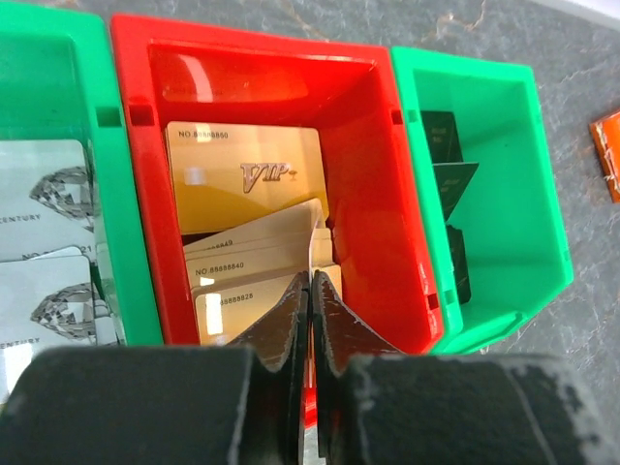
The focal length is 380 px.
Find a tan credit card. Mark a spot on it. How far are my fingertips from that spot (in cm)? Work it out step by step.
Where the fingertips would meet: at (310, 283), depth ≈ 14.9 cm
Tan credit card: at (237, 173), depth ≈ 19.8 cm
Ahead = object depth - fingertip depth = 19.8 - 14.9 = 4.9 cm
Right of the fingertips ≈ -3.9 cm
Down from the fingertips ≈ -5.1 cm
Straight-line distance = √(ahead² + right² + down²) = √(4.9² + (-3.9)² + (-5.1)²) = 8.1 cm
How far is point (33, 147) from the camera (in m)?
0.158
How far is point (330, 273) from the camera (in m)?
0.218
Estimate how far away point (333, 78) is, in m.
0.180
